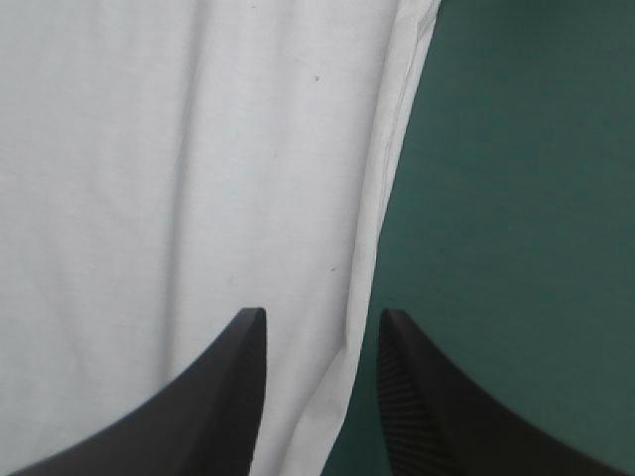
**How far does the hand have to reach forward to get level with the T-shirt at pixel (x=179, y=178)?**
161 mm

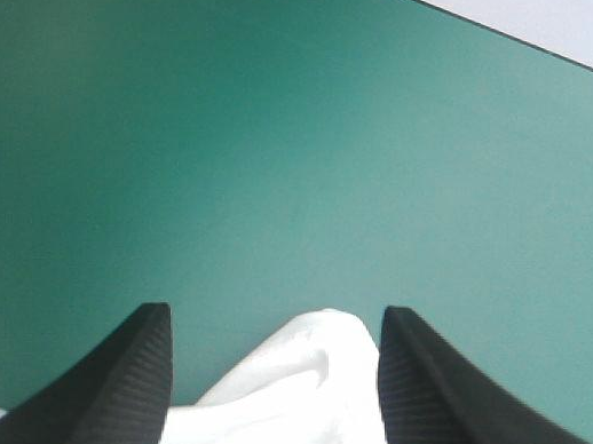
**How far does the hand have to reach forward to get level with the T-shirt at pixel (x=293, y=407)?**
114 mm

